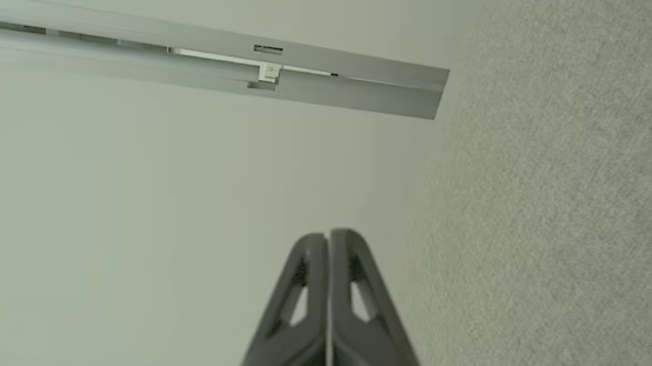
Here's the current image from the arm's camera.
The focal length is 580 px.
The depth at pixel (55, 278) is 90 centimetres.
The depth at pixel (204, 339) is 99 centimetres.
The depth at pixel (170, 6) is 69 centimetres.
The depth at pixel (55, 185) is 82 centimetres.
The depth at pixel (137, 110) is 77 centimetres.
